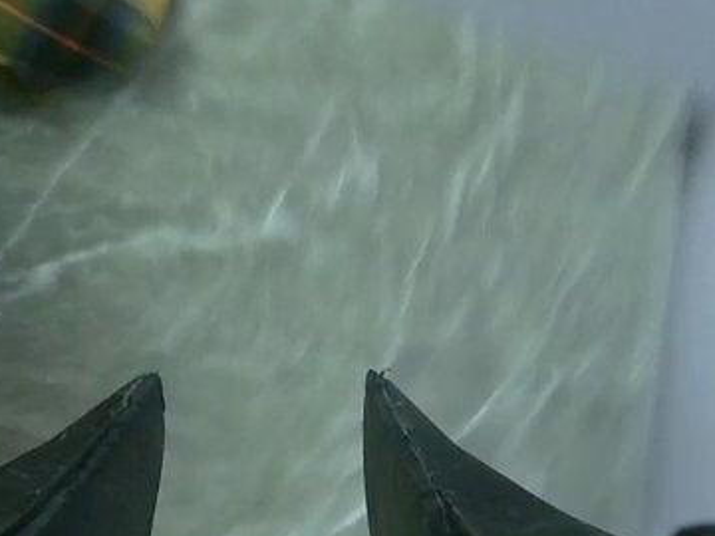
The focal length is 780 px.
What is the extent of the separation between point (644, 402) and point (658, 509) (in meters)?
0.067

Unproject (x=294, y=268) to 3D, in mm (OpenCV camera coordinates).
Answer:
(-39, 1, 475)

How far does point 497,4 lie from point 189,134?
225 mm

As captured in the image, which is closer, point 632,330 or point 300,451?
point 300,451

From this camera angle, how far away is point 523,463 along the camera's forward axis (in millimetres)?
476

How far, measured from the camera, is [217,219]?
472 mm

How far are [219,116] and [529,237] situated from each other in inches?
8.56

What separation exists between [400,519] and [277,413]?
35.5 cm

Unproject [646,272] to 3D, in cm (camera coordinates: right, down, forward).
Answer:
(19.4, 0.4, 54.6)

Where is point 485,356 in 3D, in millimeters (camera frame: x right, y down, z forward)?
(79, 55, 493)

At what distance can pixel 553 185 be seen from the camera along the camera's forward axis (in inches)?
21.58

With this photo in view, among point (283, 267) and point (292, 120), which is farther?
point (292, 120)

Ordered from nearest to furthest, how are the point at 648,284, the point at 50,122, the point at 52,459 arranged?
the point at 52,459 < the point at 50,122 < the point at 648,284

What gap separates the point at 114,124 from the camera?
0.473m

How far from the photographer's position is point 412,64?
1.798 feet

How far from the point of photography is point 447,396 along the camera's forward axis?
18.77 inches

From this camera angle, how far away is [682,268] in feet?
1.841

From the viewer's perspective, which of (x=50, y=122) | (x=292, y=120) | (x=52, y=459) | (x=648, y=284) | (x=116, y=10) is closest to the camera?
(x=52, y=459)

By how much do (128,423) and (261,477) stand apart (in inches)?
12.98

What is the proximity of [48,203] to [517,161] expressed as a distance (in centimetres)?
30.8

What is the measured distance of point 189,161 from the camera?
47.8cm

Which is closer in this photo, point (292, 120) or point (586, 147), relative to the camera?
point (292, 120)

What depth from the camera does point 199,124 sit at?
48.8cm
